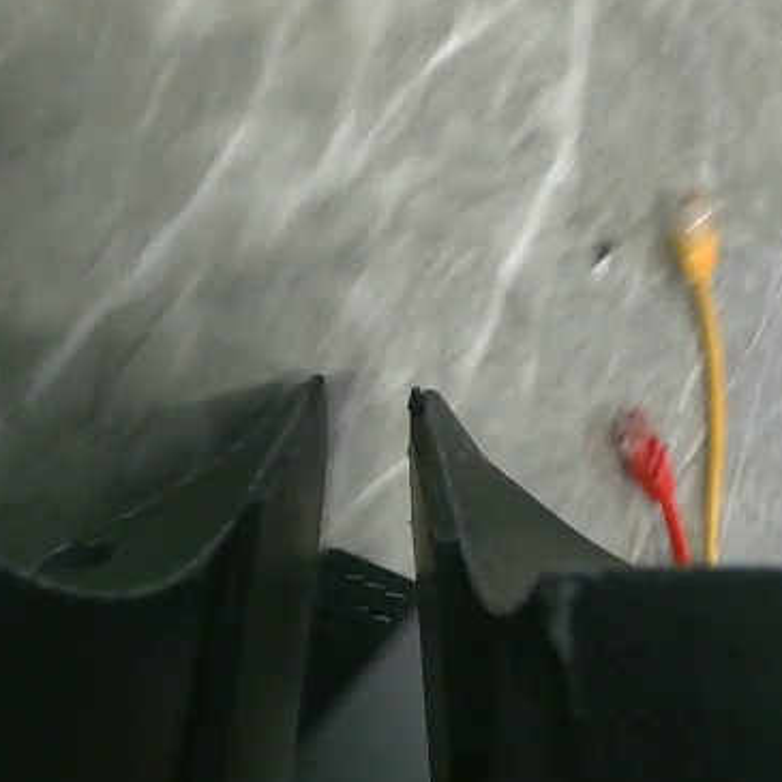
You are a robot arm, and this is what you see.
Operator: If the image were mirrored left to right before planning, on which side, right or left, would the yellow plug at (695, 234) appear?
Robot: left
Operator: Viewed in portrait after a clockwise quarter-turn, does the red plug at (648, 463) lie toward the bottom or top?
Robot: bottom
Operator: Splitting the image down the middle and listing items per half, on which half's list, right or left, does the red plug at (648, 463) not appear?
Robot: left
